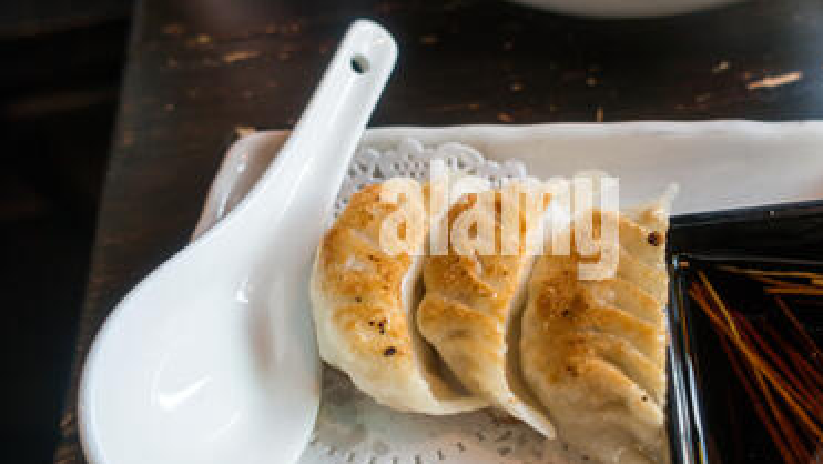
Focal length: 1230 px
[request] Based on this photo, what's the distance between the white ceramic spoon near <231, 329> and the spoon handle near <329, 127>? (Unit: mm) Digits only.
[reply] 64
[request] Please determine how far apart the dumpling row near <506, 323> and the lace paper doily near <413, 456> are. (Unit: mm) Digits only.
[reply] 38
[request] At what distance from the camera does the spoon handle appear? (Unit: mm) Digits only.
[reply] 329
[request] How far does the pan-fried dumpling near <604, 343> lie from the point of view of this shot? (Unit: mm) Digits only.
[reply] 272
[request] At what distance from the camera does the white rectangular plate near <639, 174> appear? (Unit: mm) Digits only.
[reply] 326
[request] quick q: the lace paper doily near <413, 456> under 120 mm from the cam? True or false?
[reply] false
